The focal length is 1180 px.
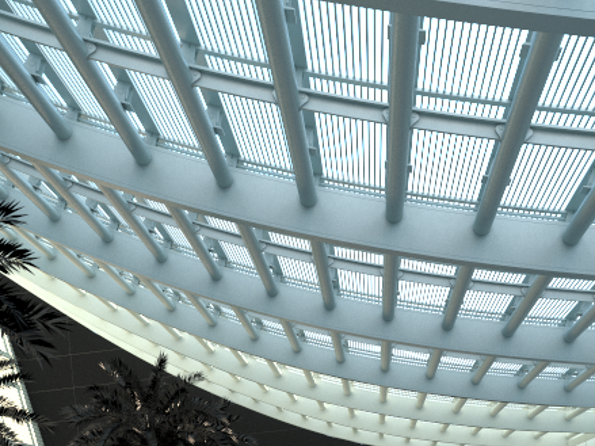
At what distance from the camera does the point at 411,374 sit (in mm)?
25033

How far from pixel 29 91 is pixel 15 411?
48.3 feet

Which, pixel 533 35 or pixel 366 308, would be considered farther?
pixel 366 308

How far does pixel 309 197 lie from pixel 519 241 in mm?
2325

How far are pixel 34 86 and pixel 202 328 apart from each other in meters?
13.6

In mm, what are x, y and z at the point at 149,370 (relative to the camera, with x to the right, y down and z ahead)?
(-5548, 5416, 44422)

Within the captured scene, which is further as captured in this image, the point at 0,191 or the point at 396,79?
the point at 0,191

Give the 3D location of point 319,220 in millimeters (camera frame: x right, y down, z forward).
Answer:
(237, -16, 13412)

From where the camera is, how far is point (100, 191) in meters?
16.9

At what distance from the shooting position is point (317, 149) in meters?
12.8

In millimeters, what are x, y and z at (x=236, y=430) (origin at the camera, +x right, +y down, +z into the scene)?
(-2258, 7549, 43638)

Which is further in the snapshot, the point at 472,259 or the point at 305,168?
the point at 472,259

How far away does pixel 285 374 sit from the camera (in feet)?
103

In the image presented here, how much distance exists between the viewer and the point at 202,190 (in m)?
13.6

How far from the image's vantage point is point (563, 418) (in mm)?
30544

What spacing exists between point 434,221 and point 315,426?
100ft

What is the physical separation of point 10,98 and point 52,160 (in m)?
0.87

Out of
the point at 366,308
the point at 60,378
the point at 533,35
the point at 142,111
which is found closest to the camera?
the point at 533,35

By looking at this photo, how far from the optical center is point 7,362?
26.5 metres

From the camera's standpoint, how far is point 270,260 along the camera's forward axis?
18081 millimetres

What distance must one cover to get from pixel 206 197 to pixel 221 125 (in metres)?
1.06

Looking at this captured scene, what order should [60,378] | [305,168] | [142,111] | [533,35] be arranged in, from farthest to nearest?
[60,378] > [142,111] > [305,168] > [533,35]

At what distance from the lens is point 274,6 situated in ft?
28.4
